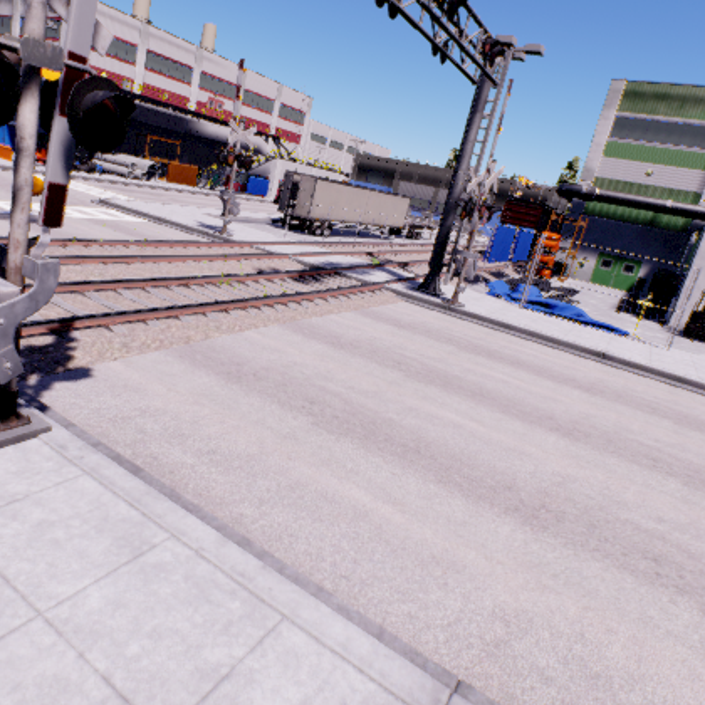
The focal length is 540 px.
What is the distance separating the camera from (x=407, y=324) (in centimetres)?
1625

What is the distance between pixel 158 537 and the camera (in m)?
4.72

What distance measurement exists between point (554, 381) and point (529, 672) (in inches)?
391

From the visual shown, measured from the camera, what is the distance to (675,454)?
1103 cm

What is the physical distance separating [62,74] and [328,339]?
8656 mm

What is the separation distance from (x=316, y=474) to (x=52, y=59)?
17.7 feet

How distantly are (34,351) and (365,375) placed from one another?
6056mm

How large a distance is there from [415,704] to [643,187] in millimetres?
45954

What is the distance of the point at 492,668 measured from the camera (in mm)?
4800

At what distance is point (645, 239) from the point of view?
42498mm

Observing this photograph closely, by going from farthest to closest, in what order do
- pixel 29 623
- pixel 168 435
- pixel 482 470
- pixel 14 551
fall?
pixel 482 470, pixel 168 435, pixel 14 551, pixel 29 623

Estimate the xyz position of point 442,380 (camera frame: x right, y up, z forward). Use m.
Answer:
(1.86, -0.55, 11.92)

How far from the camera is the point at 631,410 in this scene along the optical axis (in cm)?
1317

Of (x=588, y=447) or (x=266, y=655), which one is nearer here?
(x=266, y=655)

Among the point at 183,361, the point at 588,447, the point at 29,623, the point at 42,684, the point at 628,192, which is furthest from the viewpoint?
the point at 628,192

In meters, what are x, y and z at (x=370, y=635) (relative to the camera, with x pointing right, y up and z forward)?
(0.11, -2.17, 4.36)

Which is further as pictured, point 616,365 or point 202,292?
point 616,365

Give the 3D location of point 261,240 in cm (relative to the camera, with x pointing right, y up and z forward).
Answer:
(-445, 539, 2503)

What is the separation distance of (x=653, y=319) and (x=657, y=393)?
17.1 m

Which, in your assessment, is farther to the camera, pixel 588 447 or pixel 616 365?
pixel 616 365

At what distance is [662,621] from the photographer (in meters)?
6.03

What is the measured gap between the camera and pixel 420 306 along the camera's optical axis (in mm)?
19537

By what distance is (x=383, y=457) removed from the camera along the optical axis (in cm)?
785
